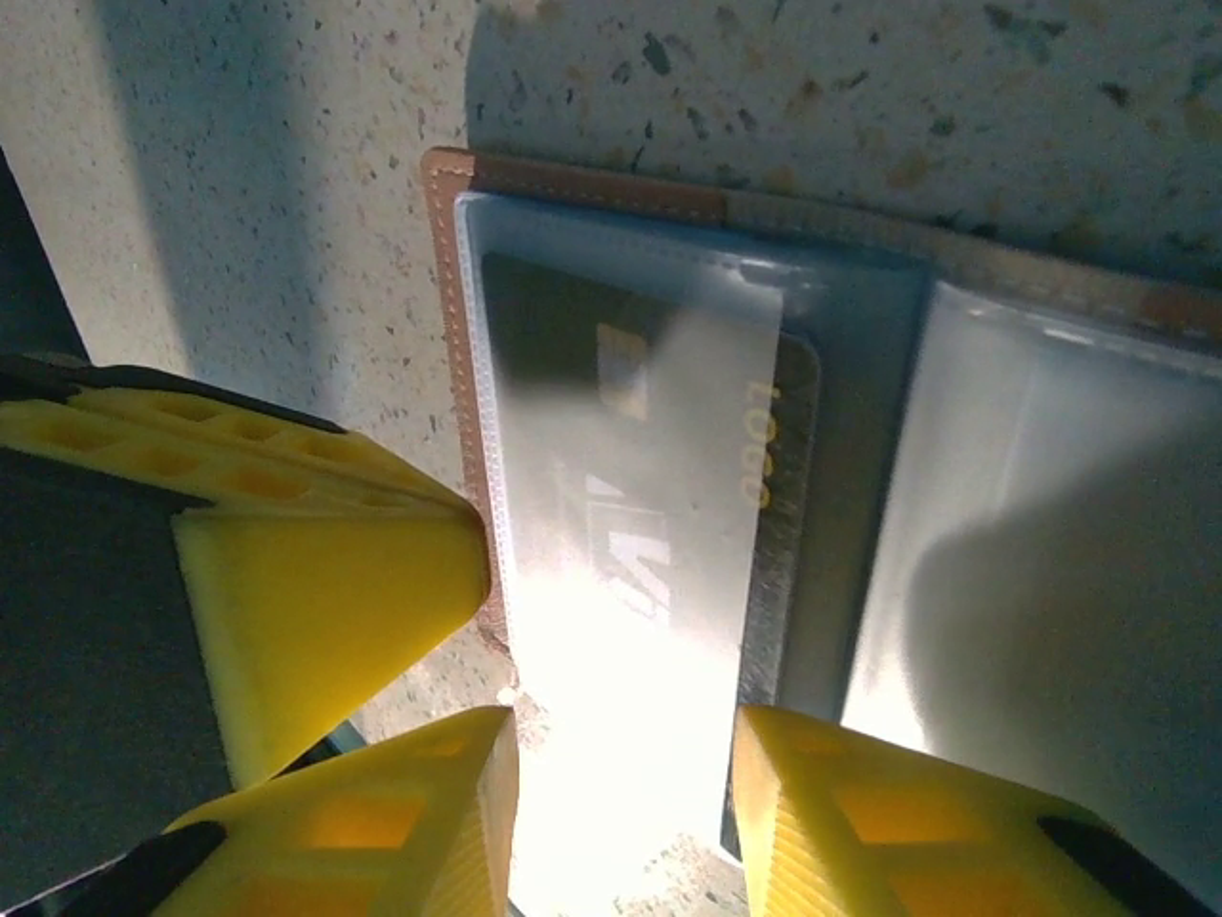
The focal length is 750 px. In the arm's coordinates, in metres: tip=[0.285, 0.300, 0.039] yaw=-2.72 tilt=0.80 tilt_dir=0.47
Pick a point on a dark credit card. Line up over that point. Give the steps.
Dark credit card: pixel (640, 459)
Going straight down, the gripper lands at: (720, 668)
Offset right in the image ≈ -0.013 m
Offset up in the image ≈ 0.029 m
Image right, in the arm's axes = (cos(yaw), sin(yaw)) = (cos(-2.72), sin(-2.72)) = (-0.912, -0.409)
Image up, in the arm's axes = (-sin(yaw), cos(yaw)) = (0.409, -0.912)
Move = offset right * image right + offset up * image up = -0.013 * (-0.912, -0.409) + 0.029 * (0.409, -0.912) = (0.024, -0.021) m
Goal = tip + move = (0.285, 0.300) + (0.024, -0.021) = (0.309, 0.279) m
Length of the move = sqrt(0.024^2 + (-0.021)^2) = 0.032 m
Already lined up (within 0.02 m)? 0.032 >= 0.02, so no
